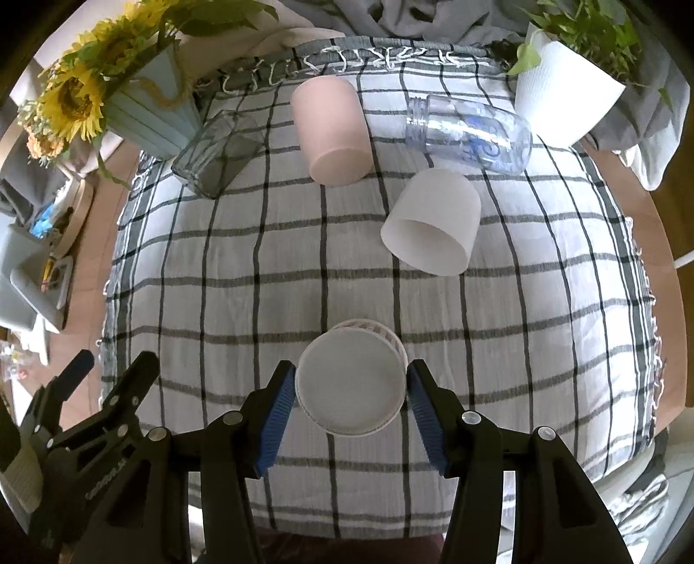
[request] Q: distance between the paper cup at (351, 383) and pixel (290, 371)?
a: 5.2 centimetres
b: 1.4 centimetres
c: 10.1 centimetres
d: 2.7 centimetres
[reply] d
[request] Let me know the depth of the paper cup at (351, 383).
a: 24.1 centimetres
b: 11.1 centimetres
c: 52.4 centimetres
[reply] b
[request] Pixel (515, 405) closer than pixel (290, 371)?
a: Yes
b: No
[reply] b
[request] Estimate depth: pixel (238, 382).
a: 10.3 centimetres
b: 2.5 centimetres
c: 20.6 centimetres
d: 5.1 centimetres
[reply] c
